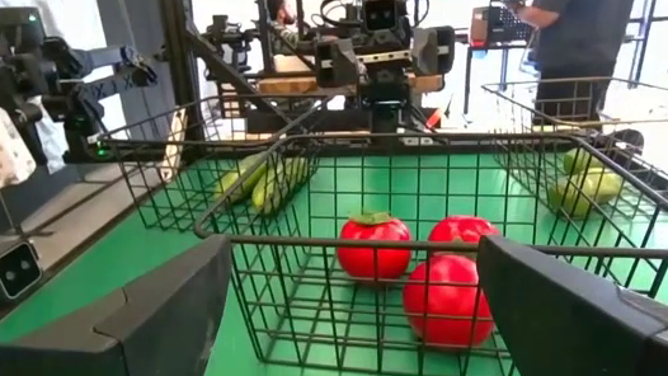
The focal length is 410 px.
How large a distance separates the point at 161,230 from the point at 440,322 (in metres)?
0.385

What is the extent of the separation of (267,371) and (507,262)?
25.6 centimetres

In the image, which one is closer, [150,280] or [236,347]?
[150,280]

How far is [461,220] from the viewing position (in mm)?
366

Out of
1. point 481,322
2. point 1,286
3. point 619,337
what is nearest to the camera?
point 619,337

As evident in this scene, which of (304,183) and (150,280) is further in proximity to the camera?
(304,183)

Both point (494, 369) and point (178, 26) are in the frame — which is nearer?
point (494, 369)

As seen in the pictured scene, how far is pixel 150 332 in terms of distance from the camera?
0.203 feet

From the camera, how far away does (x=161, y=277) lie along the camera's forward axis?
0.076m

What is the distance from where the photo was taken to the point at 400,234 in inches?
14.70

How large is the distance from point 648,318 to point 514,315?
0.029 meters

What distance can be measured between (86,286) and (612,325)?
465 mm

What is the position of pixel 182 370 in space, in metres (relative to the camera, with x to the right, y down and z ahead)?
(-0.028, 0.033, 0.074)

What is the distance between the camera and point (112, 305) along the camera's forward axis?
2.57 inches

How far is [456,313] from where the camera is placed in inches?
11.37

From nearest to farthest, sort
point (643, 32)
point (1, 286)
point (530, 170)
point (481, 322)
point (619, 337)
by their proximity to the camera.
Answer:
point (619, 337) → point (481, 322) → point (1, 286) → point (530, 170) → point (643, 32)

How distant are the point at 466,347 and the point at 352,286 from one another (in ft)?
0.427

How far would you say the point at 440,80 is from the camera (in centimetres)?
59.6

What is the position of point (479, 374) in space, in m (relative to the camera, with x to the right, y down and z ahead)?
(0.103, 0.132, 0.291)

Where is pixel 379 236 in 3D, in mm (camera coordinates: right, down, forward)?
(40, 44, 369)

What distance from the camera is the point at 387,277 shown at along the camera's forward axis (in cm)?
37.9

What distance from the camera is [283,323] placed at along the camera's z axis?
34.9cm

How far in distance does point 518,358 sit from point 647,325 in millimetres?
33
